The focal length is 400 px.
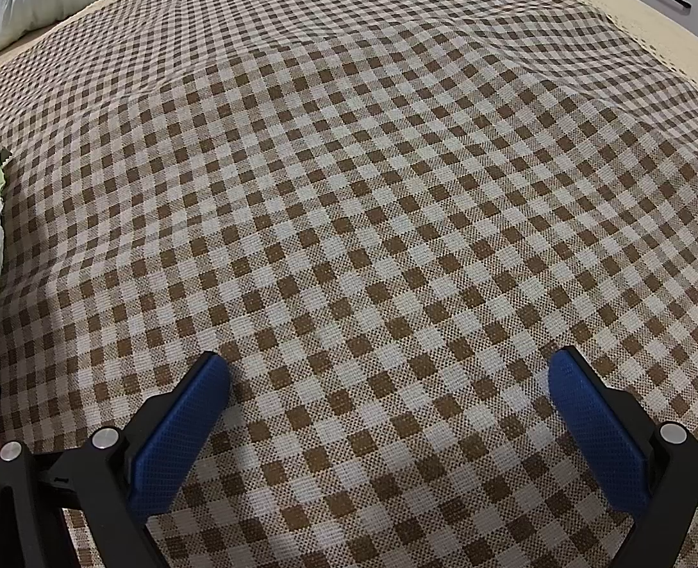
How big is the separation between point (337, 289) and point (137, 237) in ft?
0.276

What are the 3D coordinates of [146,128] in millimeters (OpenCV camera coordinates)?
(-103, -73, 167)

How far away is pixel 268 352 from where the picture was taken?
11.2 cm

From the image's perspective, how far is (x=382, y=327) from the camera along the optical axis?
4.42 inches

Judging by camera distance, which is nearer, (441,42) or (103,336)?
(103,336)

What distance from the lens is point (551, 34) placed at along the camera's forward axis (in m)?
0.183

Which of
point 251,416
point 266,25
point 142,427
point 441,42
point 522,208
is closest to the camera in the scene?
point 142,427

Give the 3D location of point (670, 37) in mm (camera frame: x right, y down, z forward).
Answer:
(275, -207, 204)

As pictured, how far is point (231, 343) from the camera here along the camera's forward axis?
114mm

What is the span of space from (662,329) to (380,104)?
0.476ft

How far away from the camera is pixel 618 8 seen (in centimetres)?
22.5

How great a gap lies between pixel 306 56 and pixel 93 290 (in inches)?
5.90

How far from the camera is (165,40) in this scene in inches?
9.16

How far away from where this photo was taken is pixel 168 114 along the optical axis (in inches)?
6.68

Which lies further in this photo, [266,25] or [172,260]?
[266,25]

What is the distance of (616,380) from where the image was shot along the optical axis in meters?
0.094

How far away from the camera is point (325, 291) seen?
12.0 cm

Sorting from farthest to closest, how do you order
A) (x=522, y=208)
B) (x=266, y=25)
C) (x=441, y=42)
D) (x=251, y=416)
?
(x=266, y=25)
(x=441, y=42)
(x=522, y=208)
(x=251, y=416)

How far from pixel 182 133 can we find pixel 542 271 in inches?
6.41

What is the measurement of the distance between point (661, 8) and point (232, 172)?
94.1cm

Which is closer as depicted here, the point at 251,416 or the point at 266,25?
the point at 251,416

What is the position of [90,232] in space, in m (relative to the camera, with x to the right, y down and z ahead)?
(-0.112, -0.018, 0.143)

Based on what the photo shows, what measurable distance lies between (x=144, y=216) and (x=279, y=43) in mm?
114
